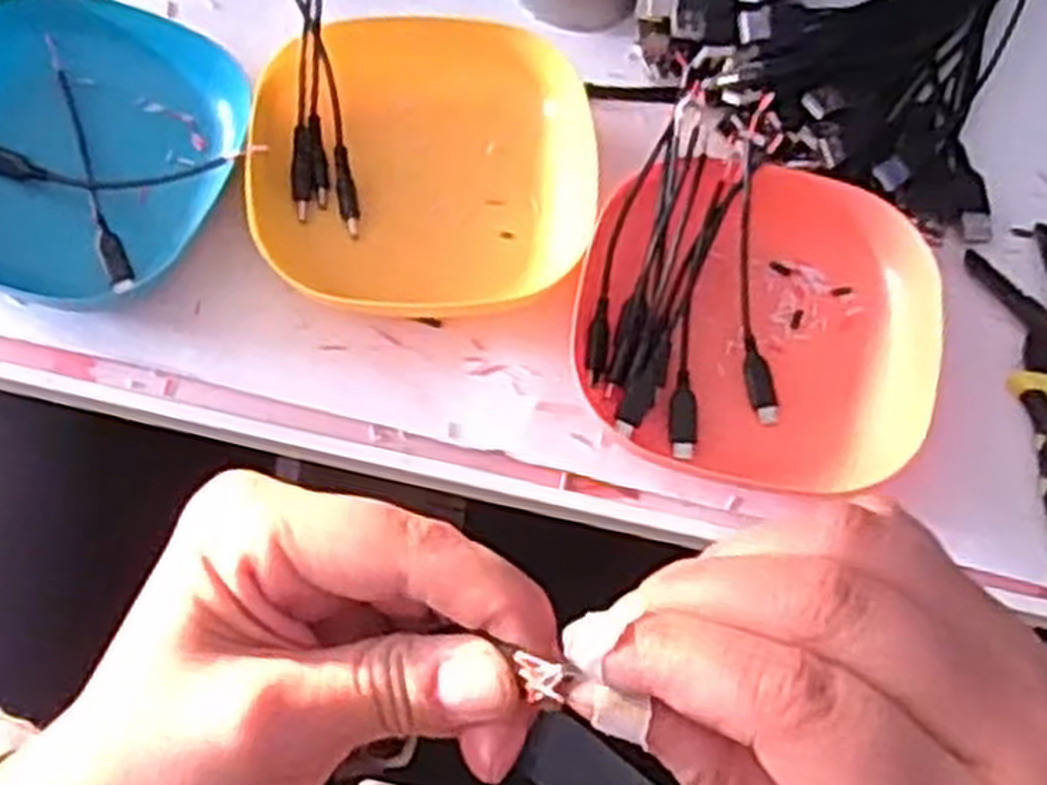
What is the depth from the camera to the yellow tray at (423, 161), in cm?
46.5
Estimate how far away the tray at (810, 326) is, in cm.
44.3
